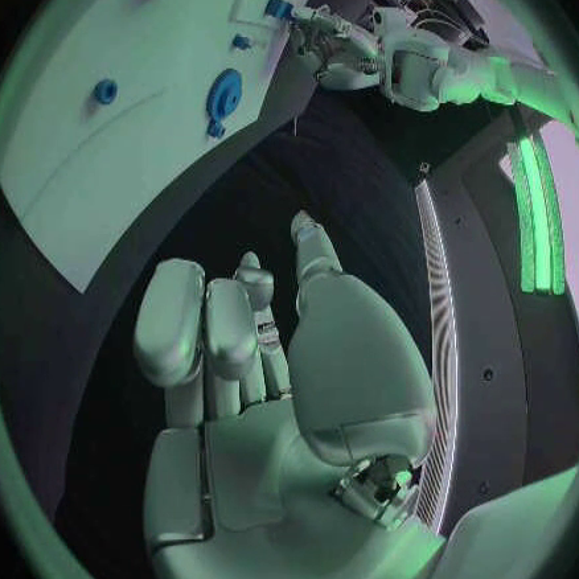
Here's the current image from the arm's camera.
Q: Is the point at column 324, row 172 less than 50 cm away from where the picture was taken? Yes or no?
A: no
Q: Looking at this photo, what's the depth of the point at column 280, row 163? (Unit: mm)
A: 894 mm
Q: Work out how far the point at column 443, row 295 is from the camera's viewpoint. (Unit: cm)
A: 128.8 cm
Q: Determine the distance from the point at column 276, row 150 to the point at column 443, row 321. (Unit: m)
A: 1.690 m
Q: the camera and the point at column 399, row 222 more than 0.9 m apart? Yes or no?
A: yes
